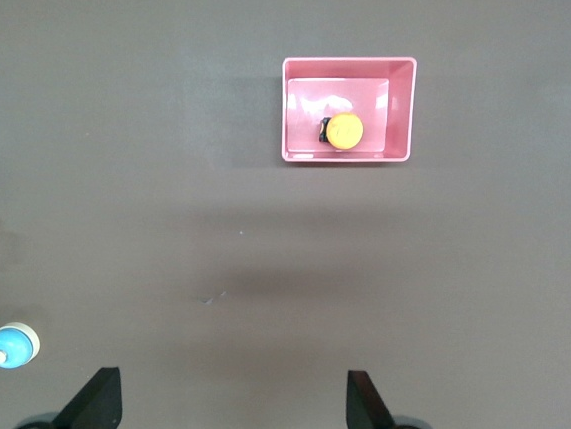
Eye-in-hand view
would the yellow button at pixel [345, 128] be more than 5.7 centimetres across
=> no
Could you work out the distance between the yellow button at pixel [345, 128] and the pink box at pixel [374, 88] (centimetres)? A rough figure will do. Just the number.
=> 11
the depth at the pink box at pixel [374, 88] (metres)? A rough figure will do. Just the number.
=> 0.48
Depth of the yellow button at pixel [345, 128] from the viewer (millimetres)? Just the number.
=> 414
